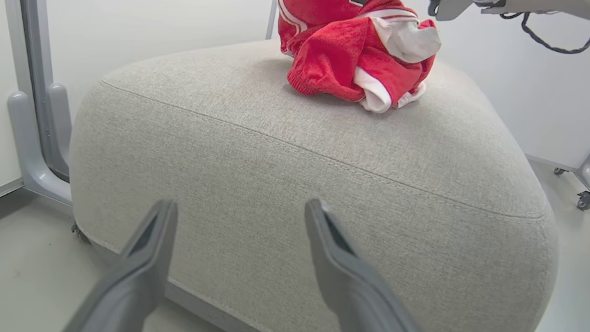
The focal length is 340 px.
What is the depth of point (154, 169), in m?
0.376
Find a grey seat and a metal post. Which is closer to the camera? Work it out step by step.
Grey seat: pixel (294, 175), depth: about 31.6 cm
Metal post: pixel (31, 85), depth: about 61.6 cm
Compare the depths: 31.6 < 61.6
Closer: grey seat
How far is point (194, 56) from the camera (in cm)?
47.0
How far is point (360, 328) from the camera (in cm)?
6.3
